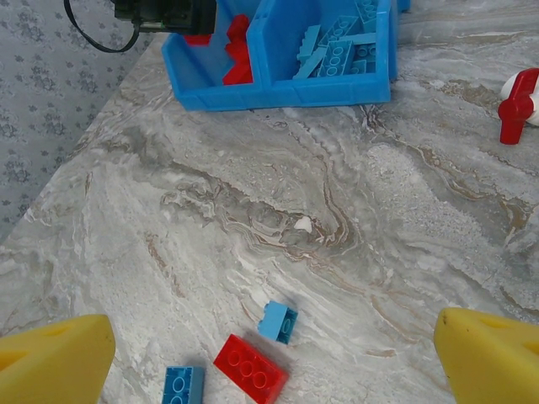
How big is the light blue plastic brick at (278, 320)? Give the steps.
Real size: about 3.2 cm
Endpoints: (271, 339), (284, 304)
Apparent size = sqrt((284 - 271)^2 + (339 - 304)^2) = 37 px
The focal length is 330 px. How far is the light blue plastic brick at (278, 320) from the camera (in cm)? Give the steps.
Depth = focal length * real size / apparent size = 330 * 3.2 / 37 = 28.5 cm
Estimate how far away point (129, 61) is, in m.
0.766
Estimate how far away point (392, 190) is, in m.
0.349
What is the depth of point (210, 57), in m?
0.535
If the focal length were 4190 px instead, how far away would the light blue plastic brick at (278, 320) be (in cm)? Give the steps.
Depth = focal length * real size / apparent size = 4190 * 3.2 / 37 = 362.4 cm
